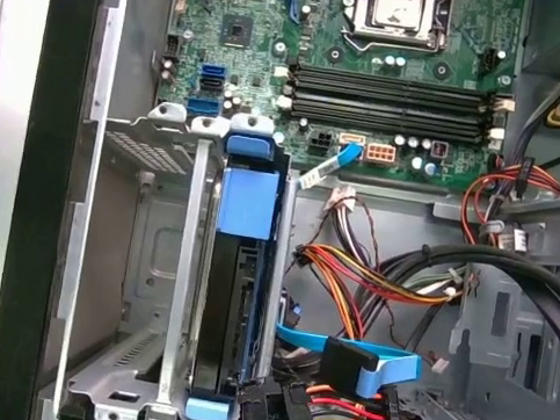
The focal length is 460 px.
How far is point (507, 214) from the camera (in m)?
0.293
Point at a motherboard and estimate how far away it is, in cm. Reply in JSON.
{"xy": [382, 49], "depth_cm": 32.6}
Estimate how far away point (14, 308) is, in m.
0.169
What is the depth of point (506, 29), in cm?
32.4
